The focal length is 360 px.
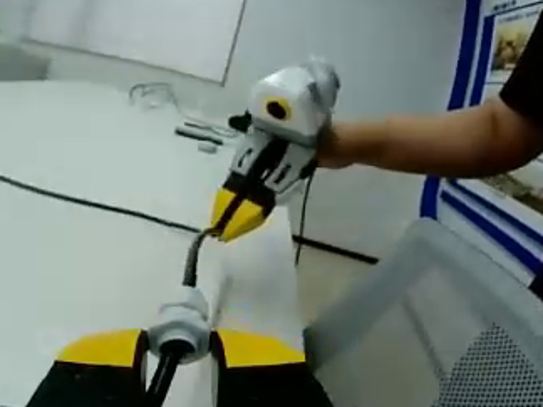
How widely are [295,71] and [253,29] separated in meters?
2.157

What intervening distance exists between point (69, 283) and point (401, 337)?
0.305 m

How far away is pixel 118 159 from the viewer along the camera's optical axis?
663 millimetres

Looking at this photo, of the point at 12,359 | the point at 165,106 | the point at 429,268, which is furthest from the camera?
the point at 165,106

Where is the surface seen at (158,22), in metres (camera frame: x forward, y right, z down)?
(2.208, -0.761, -1.306)

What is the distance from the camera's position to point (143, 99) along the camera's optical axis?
1592 mm

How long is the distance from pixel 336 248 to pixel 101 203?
7.591 feet

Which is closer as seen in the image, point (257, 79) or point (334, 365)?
point (334, 365)

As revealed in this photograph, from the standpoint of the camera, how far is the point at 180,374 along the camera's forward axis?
247mm

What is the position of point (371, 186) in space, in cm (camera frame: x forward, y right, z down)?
(248.0, 72.4, -10.6)

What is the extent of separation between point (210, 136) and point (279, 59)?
1350 millimetres

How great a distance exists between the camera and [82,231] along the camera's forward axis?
0.375 meters

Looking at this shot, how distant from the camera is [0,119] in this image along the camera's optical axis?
0.634 meters

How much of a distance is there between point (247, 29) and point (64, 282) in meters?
2.315

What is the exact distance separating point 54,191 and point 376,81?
2319 millimetres

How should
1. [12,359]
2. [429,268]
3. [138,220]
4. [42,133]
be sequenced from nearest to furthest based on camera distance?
[12,359]
[429,268]
[138,220]
[42,133]

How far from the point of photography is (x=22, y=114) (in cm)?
73.4

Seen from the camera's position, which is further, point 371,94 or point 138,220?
point 371,94

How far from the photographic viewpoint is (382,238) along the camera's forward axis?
102.08 inches

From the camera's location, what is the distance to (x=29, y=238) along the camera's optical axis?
31.4cm

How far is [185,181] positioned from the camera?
67.6 cm

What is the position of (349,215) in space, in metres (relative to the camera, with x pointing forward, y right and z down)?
(2.546, 0.573, 0.091)
